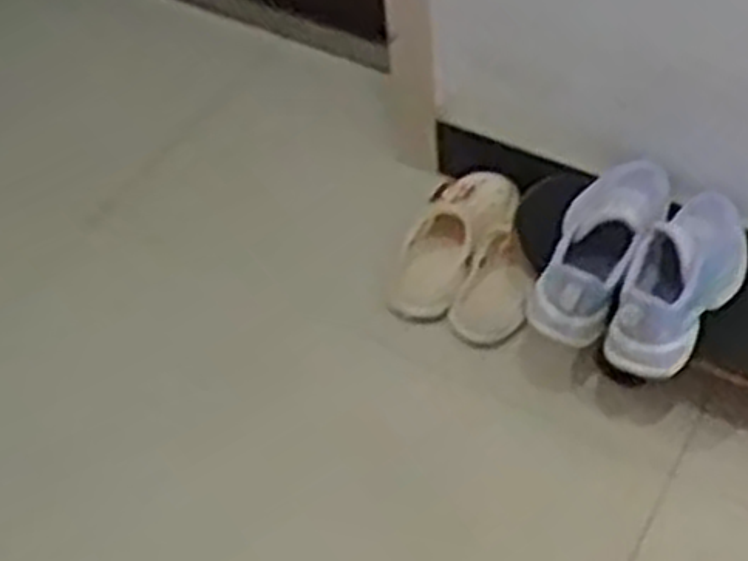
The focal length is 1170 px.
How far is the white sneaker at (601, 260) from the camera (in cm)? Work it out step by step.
Edges: (647, 161), (550, 340)
Physical span across the view ≈ 21.7 cm
Span in pixels = √((647 - 550)² + (340 - 161)²) = 204 px
Distance from the camera = focal length × physical span / span in pixels = 1170 × 21.7 / 204 = 124.5 cm
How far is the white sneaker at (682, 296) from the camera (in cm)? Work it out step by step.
Edges: (733, 204), (615, 370)
Physical span across the view ≈ 21.7 cm
Span in pixels = √((733 - 615)² + (370 - 204)²) = 204 px
Distance from the camera = focal length × physical span / span in pixels = 1170 × 21.7 / 204 = 124.5 cm
